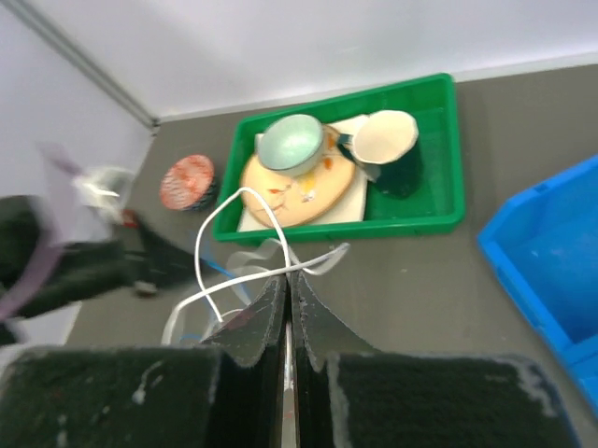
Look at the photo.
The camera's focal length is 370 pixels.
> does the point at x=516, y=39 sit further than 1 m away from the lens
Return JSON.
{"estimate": false}
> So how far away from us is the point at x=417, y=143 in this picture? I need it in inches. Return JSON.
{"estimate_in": 17.7}
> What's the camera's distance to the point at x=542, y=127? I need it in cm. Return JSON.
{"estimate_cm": 50.2}
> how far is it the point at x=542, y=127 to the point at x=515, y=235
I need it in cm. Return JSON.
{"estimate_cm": 19.0}
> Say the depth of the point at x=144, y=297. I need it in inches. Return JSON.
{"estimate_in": 15.0}
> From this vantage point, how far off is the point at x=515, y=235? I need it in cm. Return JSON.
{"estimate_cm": 42.1}
